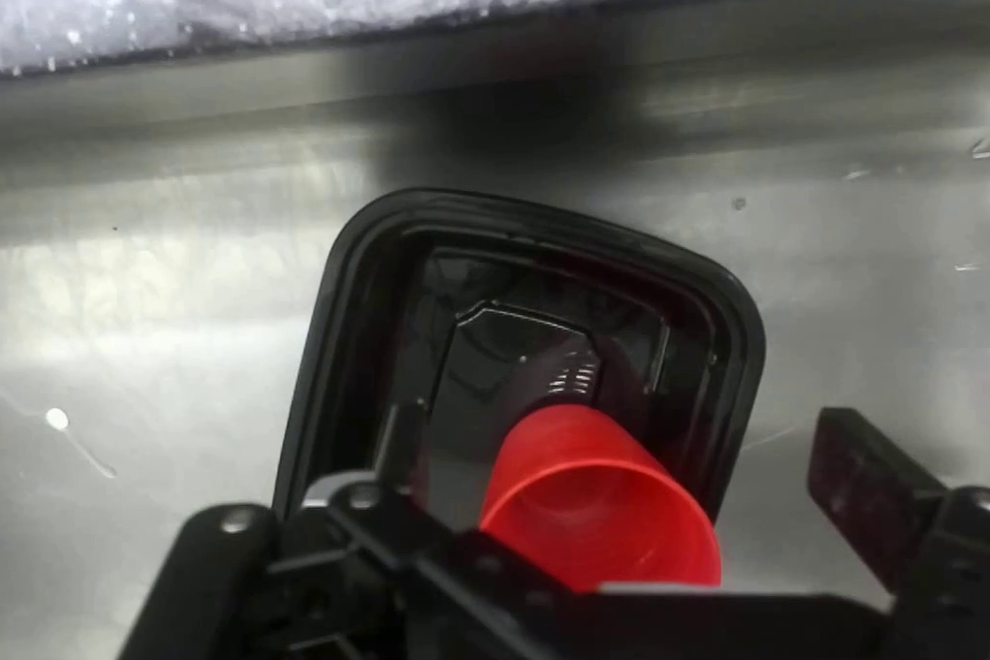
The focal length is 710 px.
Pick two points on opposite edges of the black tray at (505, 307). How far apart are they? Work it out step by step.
Physical size ≈ 16.1 cm
Opposite edges: (305, 350), (758, 379)
Size in pixels = sqrt((758 - 305)^2 + (379 - 350)^2) = 454 px
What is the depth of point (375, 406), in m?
0.297
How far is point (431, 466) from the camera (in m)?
0.306
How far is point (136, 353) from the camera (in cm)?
30.6
